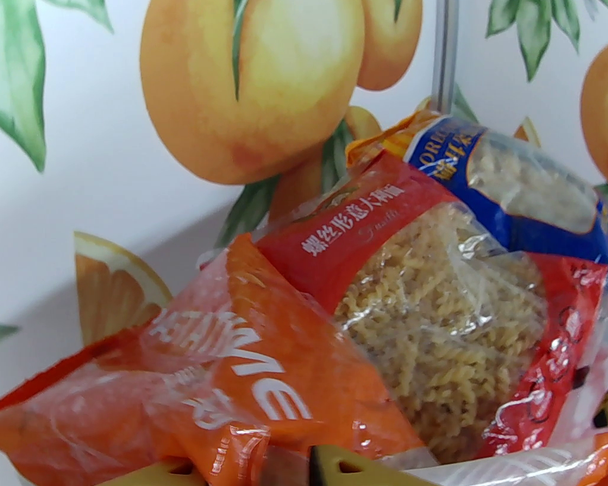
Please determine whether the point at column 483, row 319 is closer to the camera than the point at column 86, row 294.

yes

